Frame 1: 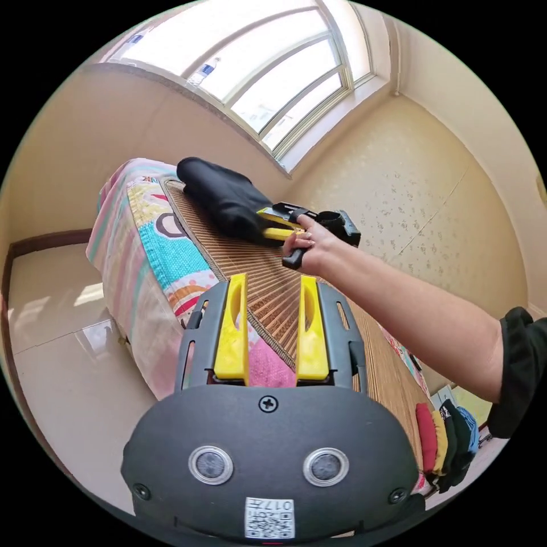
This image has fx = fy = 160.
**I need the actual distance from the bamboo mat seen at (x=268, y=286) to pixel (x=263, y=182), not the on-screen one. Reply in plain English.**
Straight line: 1.51 meters.

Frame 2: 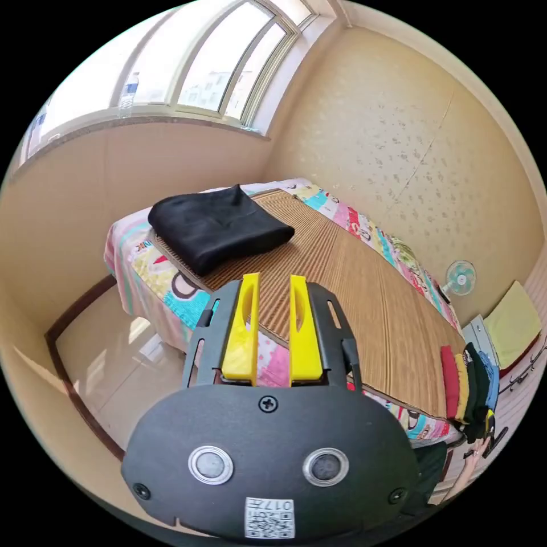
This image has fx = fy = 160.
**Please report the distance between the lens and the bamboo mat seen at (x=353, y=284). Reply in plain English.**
Its depth is about 0.58 meters.

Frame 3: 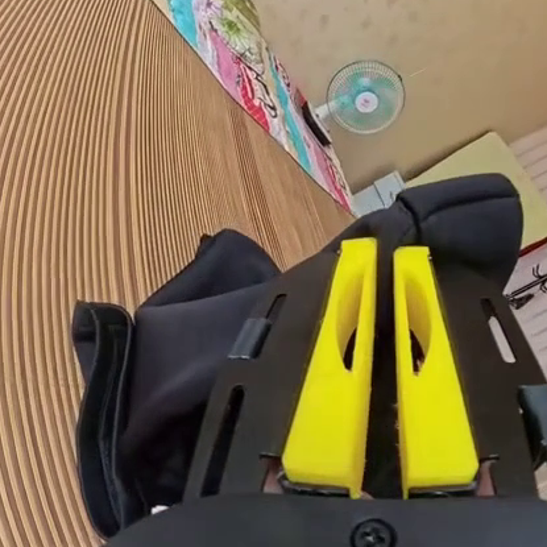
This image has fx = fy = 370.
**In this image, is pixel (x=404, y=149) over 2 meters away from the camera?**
yep

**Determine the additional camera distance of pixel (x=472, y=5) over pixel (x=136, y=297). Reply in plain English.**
1.14 meters more distance.

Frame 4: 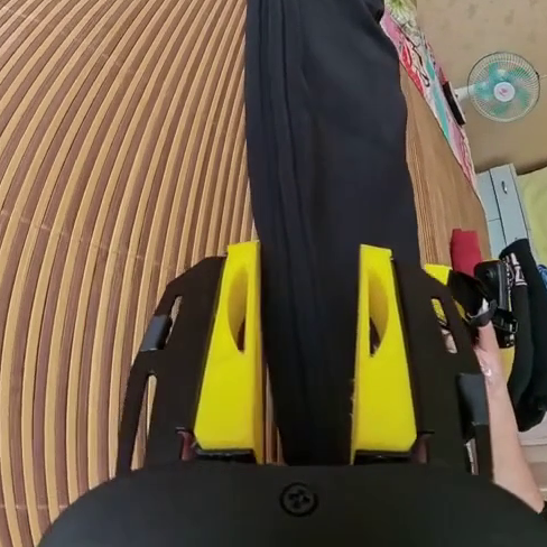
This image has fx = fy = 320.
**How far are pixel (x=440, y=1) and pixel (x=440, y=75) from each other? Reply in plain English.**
Around 0.43 meters, point to point.

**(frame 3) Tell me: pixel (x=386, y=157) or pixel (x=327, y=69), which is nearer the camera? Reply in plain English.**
Pixel (x=327, y=69) is in front.

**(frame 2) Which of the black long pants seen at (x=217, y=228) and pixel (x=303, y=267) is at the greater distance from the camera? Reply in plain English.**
Pixel (x=303, y=267) lies farther out.

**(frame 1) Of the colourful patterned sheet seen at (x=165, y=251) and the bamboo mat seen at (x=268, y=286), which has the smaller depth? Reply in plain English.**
That would be the colourful patterned sheet.

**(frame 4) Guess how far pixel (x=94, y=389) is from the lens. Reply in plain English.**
Its depth is about 0.14 meters.

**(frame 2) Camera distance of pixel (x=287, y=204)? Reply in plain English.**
It's about 0.87 meters away.

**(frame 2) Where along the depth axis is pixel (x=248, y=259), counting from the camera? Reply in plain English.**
0.45 meters, roughly.

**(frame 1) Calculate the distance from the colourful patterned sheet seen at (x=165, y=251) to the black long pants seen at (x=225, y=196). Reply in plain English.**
Approximately 0.17 meters.

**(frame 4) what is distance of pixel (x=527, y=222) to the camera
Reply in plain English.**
1.99 meters.

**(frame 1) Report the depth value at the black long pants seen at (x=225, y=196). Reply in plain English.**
Depth: 0.30 meters.

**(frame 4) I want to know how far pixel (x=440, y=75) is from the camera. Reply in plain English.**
Somewhere near 1.38 meters.

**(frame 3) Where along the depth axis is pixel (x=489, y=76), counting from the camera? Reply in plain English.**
That's 2.07 meters.

